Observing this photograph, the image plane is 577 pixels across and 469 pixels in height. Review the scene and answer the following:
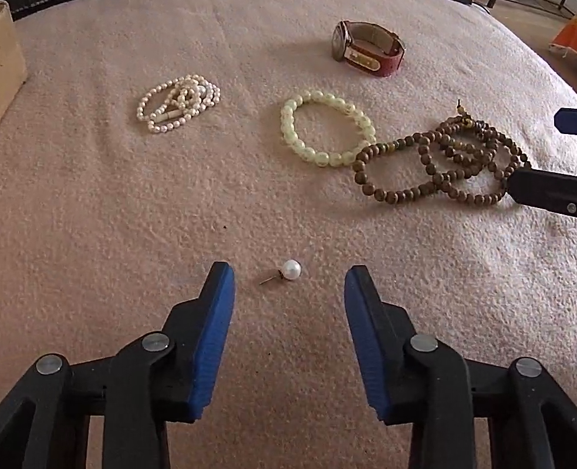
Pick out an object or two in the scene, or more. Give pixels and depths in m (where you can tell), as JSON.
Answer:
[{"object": "pink blanket", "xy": [109, 253], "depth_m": 0.148}, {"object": "pearl stud earring", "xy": [289, 268], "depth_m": 0.154}, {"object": "pale bead bracelet", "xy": [327, 129]}, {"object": "red-strapped watch", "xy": [367, 48]}, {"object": "small pearl bracelet", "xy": [179, 104]}]

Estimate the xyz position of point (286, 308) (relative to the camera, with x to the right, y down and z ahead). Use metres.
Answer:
(-0.001, 0.031, 0.150)

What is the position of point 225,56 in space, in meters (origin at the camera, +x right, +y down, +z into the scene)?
(-0.045, -0.126, 0.233)

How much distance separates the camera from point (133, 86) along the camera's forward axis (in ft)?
0.670

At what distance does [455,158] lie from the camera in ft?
0.688

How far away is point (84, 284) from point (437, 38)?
0.364m

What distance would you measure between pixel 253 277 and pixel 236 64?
15.5 cm

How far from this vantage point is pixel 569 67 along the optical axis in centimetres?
114.5

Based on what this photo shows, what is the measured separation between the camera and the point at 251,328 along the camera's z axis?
5.65 inches

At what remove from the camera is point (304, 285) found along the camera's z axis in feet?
0.514

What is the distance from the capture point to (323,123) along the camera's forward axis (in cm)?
21.0

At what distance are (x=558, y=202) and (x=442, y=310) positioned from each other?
0.245 ft

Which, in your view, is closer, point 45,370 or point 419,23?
point 45,370

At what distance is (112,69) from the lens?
0.692ft

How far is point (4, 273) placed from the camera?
132mm

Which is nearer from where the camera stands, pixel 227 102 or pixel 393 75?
pixel 227 102

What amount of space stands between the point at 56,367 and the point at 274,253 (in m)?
0.109

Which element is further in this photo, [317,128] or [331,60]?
[331,60]
